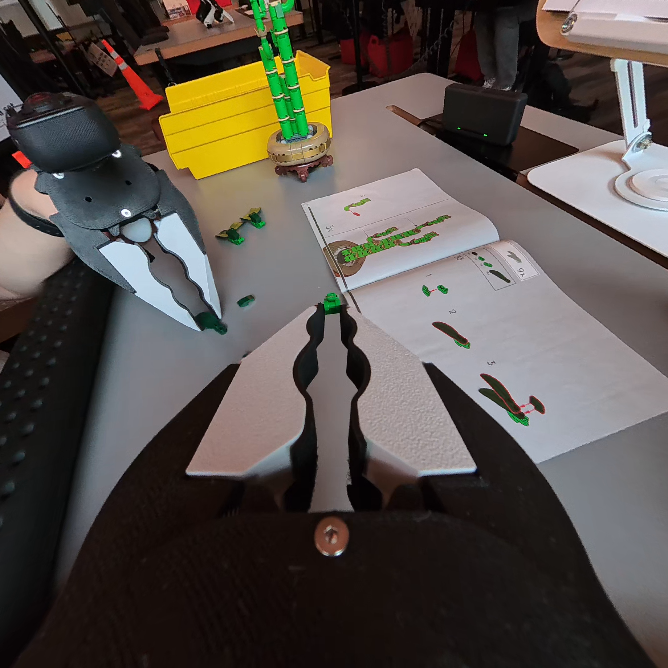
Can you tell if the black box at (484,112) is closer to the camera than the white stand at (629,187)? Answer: No.
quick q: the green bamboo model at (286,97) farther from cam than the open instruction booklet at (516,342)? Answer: Yes.
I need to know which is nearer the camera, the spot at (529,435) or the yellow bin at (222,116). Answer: spot at (529,435)
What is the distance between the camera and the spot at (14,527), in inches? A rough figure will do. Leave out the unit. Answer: 7
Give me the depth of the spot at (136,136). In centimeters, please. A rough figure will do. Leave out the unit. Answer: 333
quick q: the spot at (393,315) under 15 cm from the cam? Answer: No.
